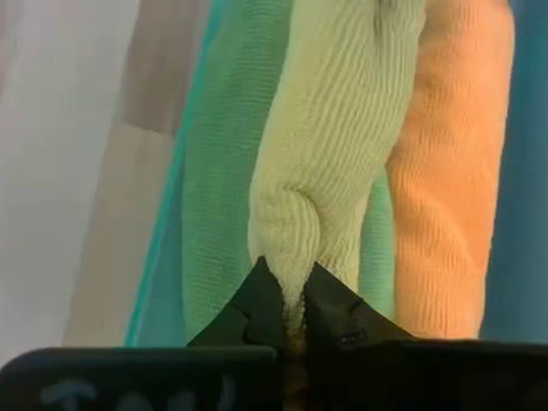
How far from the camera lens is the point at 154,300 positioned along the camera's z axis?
0.521 ft

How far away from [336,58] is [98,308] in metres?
0.13

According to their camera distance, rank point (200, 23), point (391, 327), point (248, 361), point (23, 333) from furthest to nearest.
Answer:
point (200, 23)
point (23, 333)
point (391, 327)
point (248, 361)

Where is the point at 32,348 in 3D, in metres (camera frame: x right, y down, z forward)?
(-0.097, 0.058, 0.140)

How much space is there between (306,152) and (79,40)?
0.385 ft

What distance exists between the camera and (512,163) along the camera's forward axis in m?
0.20

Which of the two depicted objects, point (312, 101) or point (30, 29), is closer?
point (312, 101)

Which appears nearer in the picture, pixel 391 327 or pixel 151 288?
pixel 391 327

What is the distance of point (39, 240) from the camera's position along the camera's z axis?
0.14m

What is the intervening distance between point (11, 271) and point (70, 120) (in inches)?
2.59

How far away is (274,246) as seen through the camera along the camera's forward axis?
99mm

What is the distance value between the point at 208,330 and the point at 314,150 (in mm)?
63

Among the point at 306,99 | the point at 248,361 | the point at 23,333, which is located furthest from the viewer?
the point at 23,333

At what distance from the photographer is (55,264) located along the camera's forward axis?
14.5cm

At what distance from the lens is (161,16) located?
6.55 inches

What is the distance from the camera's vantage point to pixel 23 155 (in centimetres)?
14.2

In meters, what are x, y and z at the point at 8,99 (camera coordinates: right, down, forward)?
(-0.108, -0.043, 0.141)

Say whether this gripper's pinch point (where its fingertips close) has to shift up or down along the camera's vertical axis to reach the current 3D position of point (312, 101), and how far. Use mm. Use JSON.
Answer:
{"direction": "up", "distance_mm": 49}

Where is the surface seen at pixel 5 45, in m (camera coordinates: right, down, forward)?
(-0.109, -0.065, 0.141)

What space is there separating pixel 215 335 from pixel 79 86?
0.14 metres

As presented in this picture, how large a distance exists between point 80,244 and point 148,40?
96mm

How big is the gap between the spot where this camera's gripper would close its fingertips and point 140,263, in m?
0.08

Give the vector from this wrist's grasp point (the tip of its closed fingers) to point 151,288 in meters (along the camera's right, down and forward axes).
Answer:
(-0.055, 0.018, 0.049)

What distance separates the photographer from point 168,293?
0.524ft

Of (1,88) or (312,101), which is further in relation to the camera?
(1,88)

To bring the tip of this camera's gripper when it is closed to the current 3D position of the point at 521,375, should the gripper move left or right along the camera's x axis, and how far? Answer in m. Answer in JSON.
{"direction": "right", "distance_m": 0.022}

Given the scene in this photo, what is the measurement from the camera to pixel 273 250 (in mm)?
99
